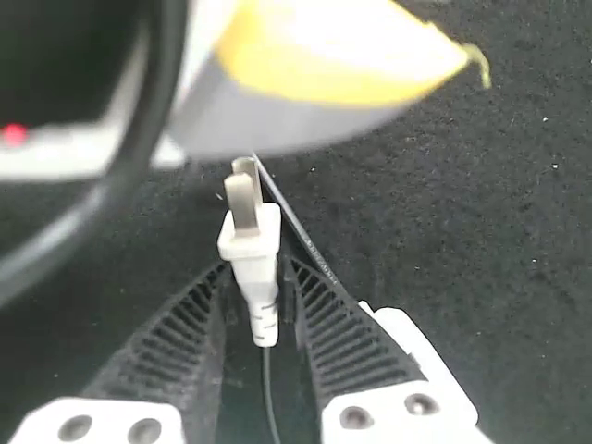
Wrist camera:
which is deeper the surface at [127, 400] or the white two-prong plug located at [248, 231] The white two-prong plug located at [248, 231].
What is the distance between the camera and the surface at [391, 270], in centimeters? 17.1 centimeters.
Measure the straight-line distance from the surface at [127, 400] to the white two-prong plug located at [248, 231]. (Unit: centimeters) 4.9 centimeters.
